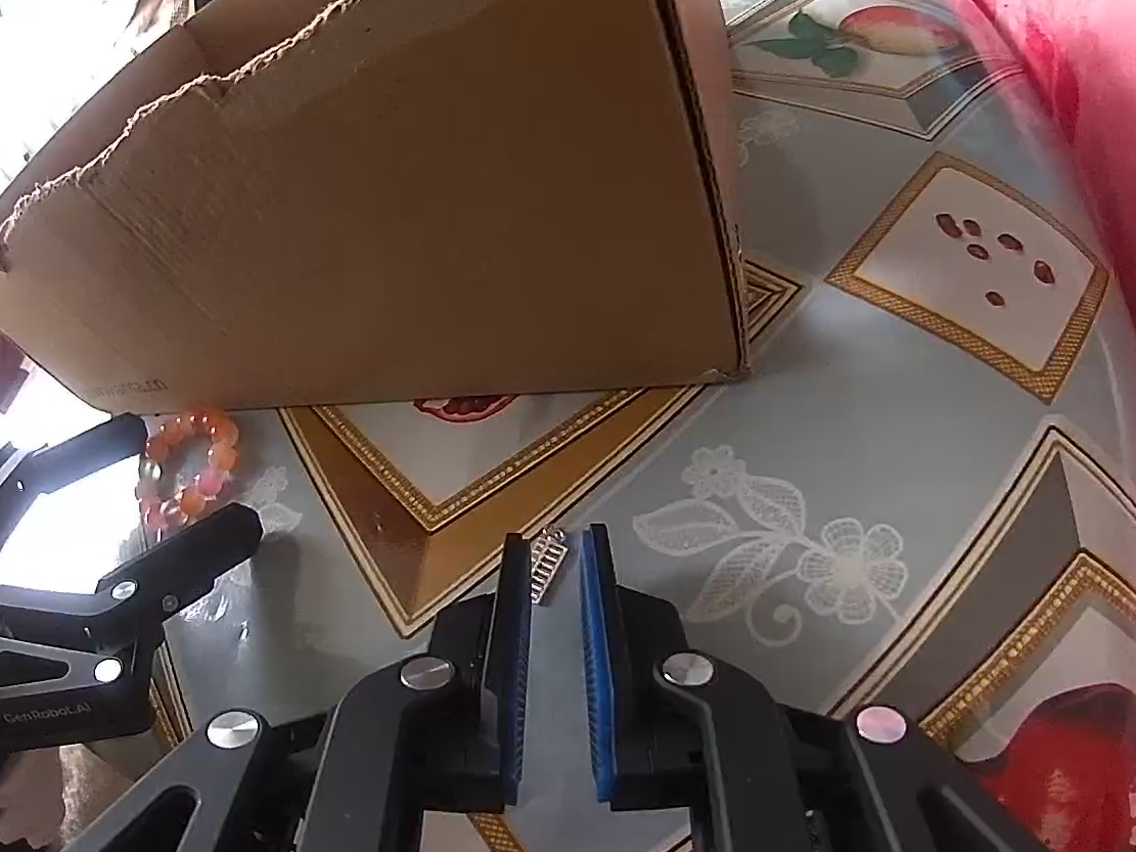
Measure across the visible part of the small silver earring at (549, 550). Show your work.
Physical span ≈ 1.5 cm
Edge pixels: (548, 593), (550, 527)
Span in pixels = sqrt((550 - 548)^2 + (593 - 527)^2) = 66 px
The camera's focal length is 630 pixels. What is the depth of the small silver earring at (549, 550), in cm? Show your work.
Distance = focal length * physical span / span in pixels = 630 * 1.5 / 66 = 14.3 cm
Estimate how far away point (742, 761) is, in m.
0.061
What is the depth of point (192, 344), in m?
0.178
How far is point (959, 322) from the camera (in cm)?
12.8
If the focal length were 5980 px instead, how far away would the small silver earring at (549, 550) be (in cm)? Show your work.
Distance = focal length * physical span / span in pixels = 5980 * 1.5 / 66 = 135.9 cm
